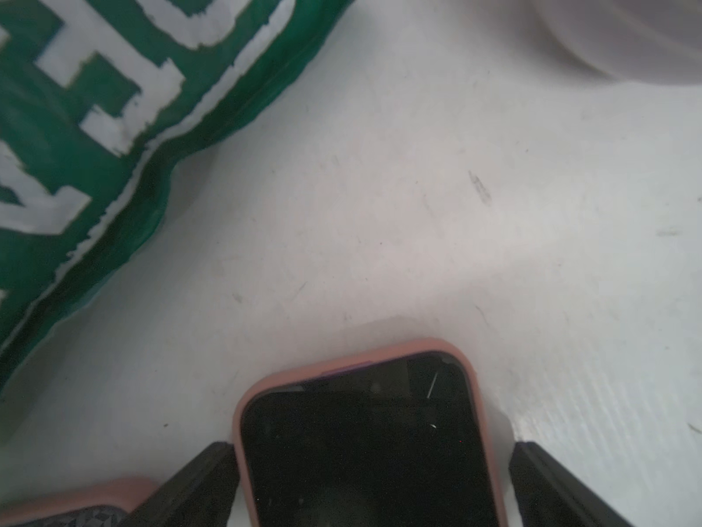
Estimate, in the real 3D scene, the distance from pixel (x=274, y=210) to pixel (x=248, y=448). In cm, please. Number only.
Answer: 6.8
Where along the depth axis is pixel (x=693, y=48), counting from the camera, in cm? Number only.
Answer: 6.6
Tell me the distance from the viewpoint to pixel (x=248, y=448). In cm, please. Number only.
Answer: 8.6
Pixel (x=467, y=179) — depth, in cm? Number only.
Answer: 9.5
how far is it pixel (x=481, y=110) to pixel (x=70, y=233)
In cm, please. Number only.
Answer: 11.6
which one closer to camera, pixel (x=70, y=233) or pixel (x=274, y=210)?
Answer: pixel (x=70, y=233)
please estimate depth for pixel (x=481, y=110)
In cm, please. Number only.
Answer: 9.6
